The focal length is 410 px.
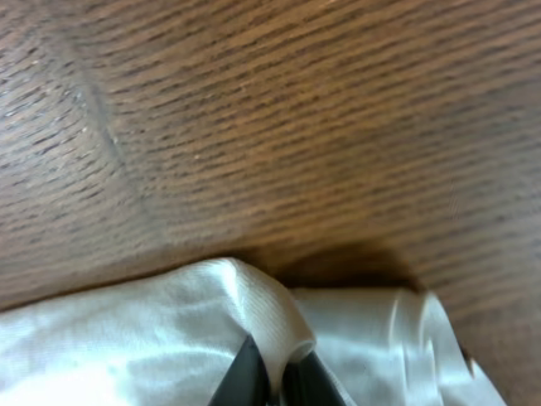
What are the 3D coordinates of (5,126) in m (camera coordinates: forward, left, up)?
(0.085, 0.054, 0.016)

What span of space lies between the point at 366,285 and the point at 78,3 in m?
0.081

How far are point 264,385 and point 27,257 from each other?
0.065 meters

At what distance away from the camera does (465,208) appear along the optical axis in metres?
0.083

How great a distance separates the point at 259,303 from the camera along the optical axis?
9.1 cm

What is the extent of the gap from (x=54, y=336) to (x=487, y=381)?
4.34 inches

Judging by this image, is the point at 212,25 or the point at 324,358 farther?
the point at 324,358

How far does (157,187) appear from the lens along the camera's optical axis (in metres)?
0.088

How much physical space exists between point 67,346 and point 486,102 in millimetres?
112

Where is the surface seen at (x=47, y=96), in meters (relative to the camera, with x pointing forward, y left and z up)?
(0.082, 0.044, 0.021)

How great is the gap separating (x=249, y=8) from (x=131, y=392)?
0.327ft

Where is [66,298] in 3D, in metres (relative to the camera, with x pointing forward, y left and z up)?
(0.101, 0.050, -0.023)

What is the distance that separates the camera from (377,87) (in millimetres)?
75

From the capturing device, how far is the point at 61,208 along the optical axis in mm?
92

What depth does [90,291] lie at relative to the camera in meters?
0.100

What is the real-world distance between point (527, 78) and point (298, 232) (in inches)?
2.07

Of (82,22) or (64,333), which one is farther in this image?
(64,333)

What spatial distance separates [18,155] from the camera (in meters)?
0.088

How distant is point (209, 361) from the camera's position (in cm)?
10.3

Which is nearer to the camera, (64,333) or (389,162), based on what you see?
(389,162)

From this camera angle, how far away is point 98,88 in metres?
0.080
